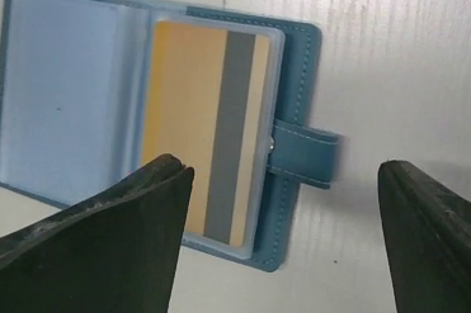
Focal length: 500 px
1. How far is the card holder @ (113, 79) from the end of the gripper fingers (centimeters)? Just the number.
10.6
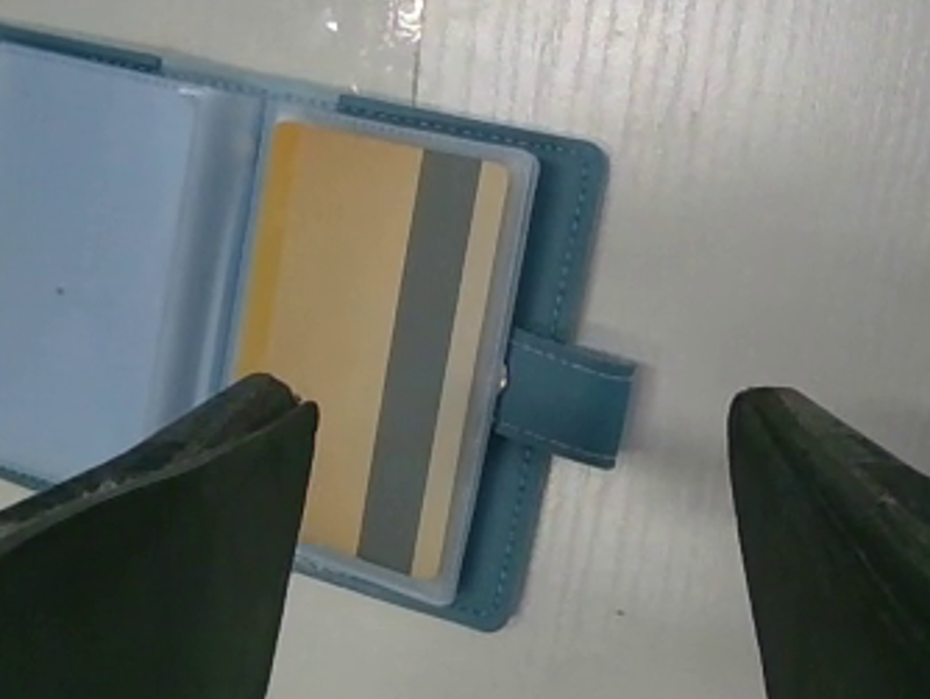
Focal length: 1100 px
2. How far is the card holder @ (90, 246) from the end of the gripper fingers (centimeters)? Just the number.
13.5
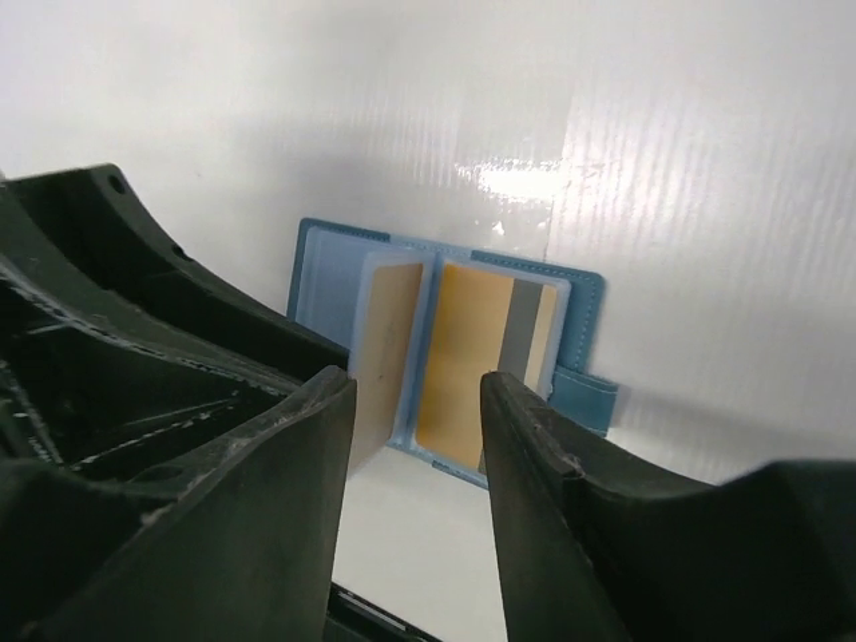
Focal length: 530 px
3. How far is the card holder @ (425, 314) from the end of the gripper fingers (centimeters)? Just the number.
9.4
